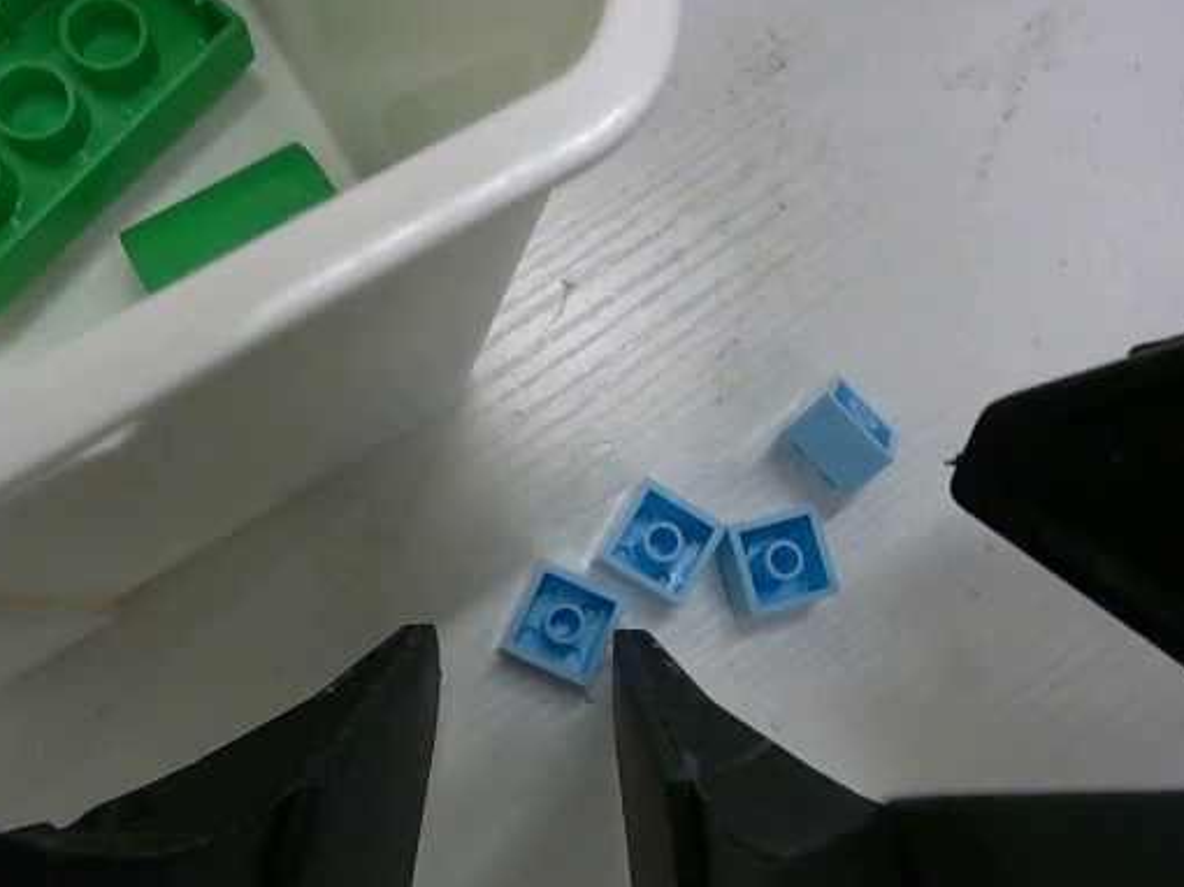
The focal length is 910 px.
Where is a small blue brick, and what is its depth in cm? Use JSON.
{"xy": [841, 437], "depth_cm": 15.1}
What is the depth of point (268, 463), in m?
0.118
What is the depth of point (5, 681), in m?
0.144
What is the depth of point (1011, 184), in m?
0.175
